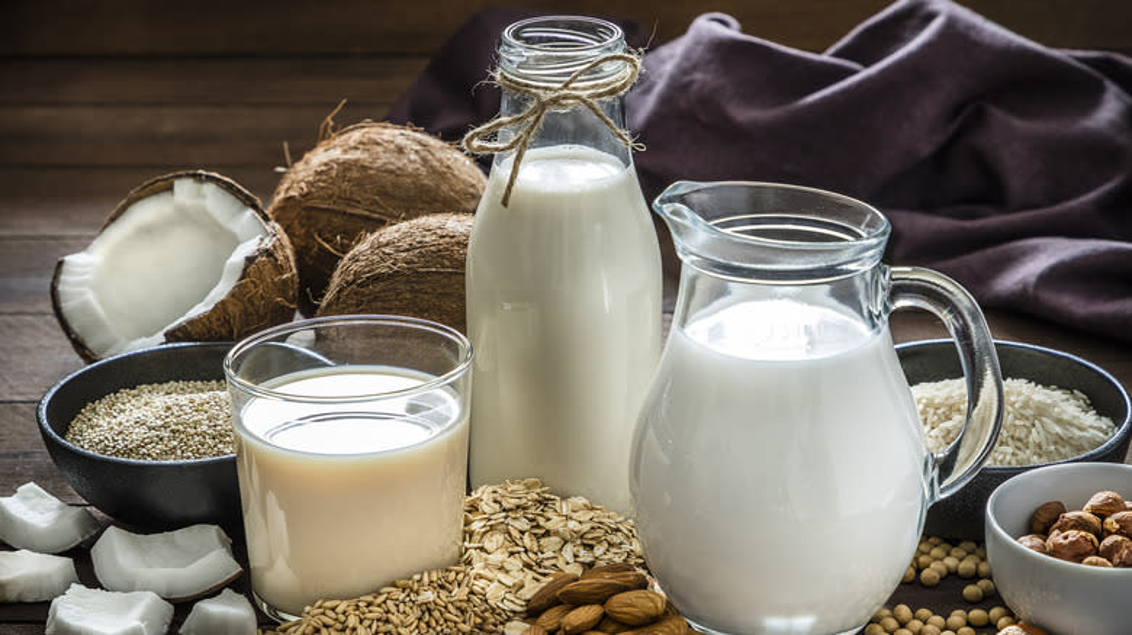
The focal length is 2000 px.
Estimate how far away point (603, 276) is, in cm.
72.8
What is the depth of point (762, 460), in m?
0.649
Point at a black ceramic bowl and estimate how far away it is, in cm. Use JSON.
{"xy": [142, 477], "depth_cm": 73.5}
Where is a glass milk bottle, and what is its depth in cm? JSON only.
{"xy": [560, 266], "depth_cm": 72.5}
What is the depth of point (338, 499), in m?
0.685
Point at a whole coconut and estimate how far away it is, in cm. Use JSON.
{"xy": [366, 192], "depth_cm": 95.3}
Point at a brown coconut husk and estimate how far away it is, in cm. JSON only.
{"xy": [243, 300], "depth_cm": 87.5}
